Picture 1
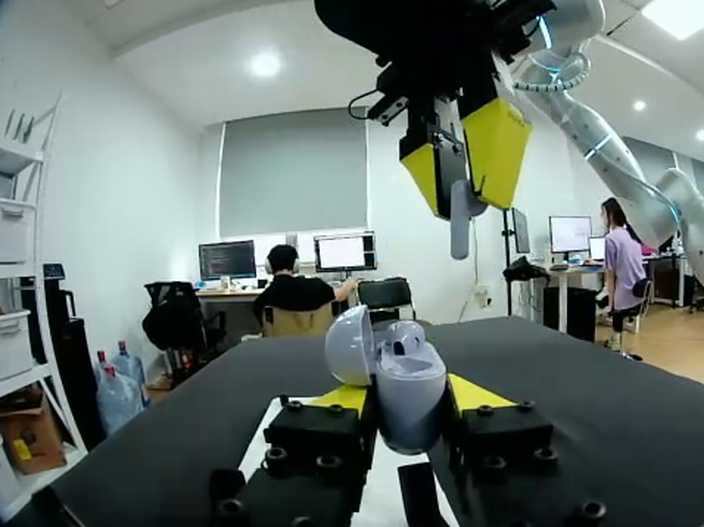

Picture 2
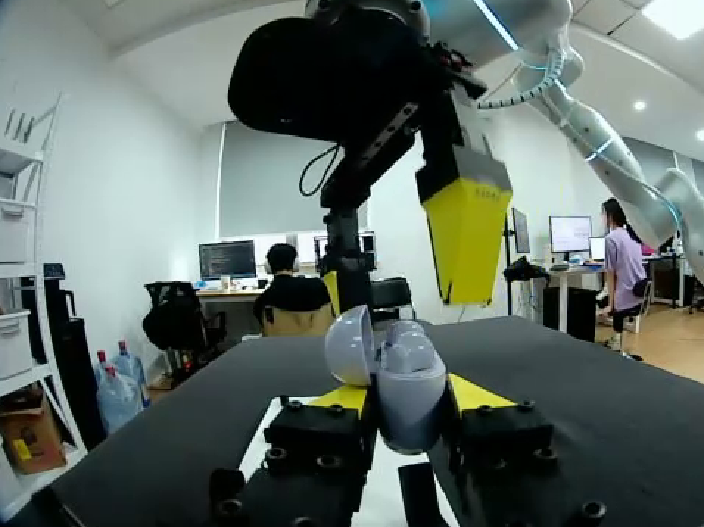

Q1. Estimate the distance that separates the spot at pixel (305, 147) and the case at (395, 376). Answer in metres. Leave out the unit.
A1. 3.07

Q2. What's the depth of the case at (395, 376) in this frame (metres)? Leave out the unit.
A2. 0.09

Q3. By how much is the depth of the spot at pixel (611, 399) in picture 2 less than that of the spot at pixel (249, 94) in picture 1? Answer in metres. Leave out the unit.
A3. 2.20

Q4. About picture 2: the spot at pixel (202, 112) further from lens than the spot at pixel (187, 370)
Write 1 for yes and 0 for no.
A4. 1

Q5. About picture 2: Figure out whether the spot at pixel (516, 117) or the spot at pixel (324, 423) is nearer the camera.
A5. spot at pixel (324, 423)

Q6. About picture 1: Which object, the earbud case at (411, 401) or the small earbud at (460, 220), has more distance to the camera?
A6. small earbud

